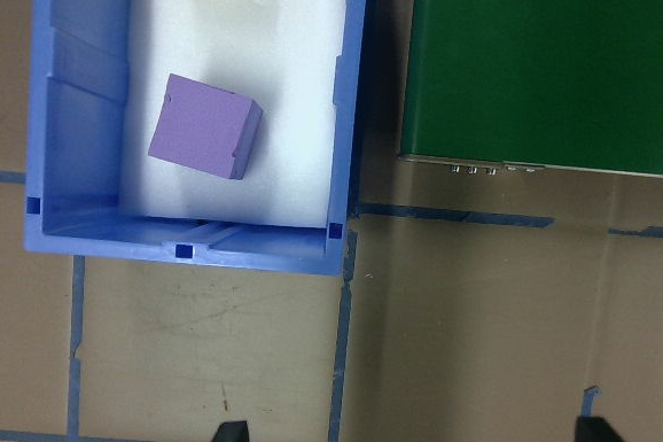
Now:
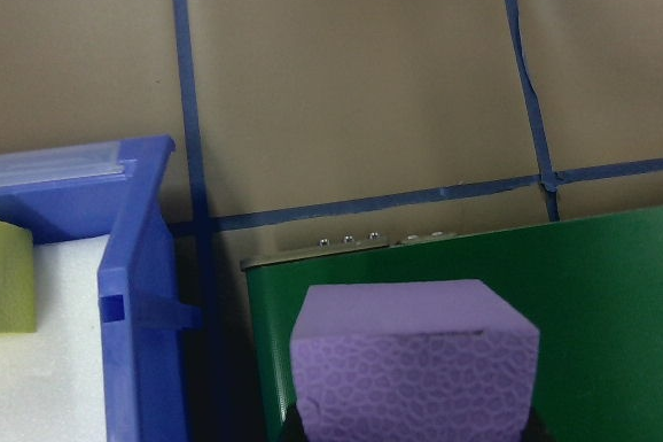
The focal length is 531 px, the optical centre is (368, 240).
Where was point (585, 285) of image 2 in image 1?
[638, 39]
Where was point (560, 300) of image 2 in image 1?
[619, 44]
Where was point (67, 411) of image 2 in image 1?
[300, 44]
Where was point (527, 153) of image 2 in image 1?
out of view
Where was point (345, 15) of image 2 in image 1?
out of view
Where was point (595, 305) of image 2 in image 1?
[640, 54]
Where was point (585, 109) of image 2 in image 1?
out of view
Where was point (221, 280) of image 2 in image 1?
out of view
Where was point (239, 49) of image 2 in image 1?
out of view
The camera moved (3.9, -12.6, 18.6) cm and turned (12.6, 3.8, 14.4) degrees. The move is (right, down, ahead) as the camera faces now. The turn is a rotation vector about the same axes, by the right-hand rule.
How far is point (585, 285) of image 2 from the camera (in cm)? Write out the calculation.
Match in image 1: (638, 39)
Lens distortion: small
Without the rotation = (638, 39) rotated by (-12.6, -3.8, -14.4) degrees = (541, 117)
Shift in y = 117 - 285 = -168 px
Pixels from centre = 117 - 240 = -123 px
Depth = (focal length * move down - pixels from centre * move ahead) / shift = (531 * (-12.6) - (-123) * 18.6) / (-168) = (-6690.6 - (-2287.8)) / (-168) = -4402.8 / (-168) = 26.2 cm
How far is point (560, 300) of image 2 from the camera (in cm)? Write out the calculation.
Match in image 1: (619, 44)
Lens distortion: small
Without the rotation = (619, 44) rotated by (-12.6, -3.8, -14.4) degrees = (526, 125)
Shift in y = 125 - 300 = -175 px
Pixels from centre = 125 - 240 = -115 px
Depth = (focal length * move down - pixels from centre * move ahead) / shift = (531 * (-12.6) - (-115) * 18.6) / (-175) = (-6690.6 - (-2139)) / (-175) = -4551.6 / (-175) = 26.0 cm
